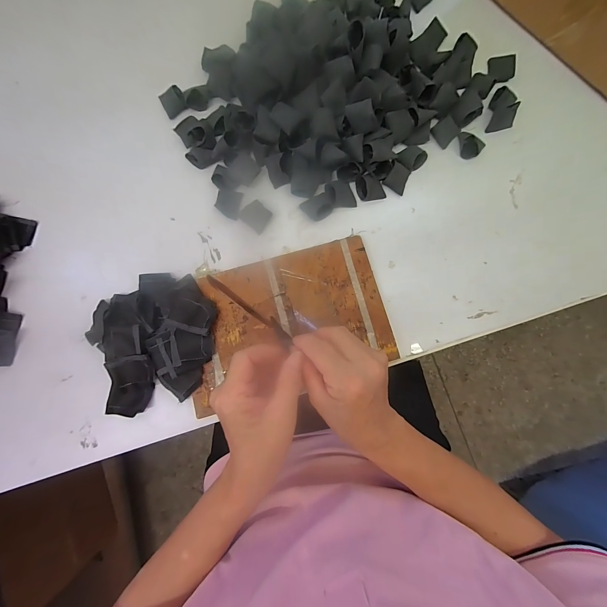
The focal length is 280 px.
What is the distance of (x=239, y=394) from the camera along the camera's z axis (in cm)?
21.6

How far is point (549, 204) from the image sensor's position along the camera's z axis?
408mm

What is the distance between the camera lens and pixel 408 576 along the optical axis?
19.4 cm

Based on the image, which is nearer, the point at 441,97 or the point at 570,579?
the point at 570,579

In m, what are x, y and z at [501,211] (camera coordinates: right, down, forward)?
(0.295, -0.136, 0.410)

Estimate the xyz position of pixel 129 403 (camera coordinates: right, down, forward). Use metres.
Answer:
(-0.225, 0.129, 0.357)

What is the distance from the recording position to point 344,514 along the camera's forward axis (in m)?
0.231

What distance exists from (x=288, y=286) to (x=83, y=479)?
942mm

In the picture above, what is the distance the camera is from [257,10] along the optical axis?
39.5 centimetres

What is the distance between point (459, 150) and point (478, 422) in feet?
3.510

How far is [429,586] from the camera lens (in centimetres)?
18.9

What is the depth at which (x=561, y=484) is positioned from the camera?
859mm

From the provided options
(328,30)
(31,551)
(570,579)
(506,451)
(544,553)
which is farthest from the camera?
(506,451)

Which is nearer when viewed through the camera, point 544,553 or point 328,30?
point 544,553

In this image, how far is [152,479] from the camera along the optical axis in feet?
3.470

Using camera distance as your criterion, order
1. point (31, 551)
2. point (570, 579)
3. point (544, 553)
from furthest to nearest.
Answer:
1. point (31, 551)
2. point (544, 553)
3. point (570, 579)

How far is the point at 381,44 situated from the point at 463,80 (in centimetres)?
16.2

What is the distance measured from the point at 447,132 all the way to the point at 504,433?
3.839ft

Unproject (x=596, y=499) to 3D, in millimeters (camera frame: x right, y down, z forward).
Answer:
(815, 544, 767)

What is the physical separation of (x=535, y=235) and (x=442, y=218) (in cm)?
13.8

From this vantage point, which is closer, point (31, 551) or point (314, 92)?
point (314, 92)

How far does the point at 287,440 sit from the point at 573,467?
1.339m

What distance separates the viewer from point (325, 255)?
0.382 metres
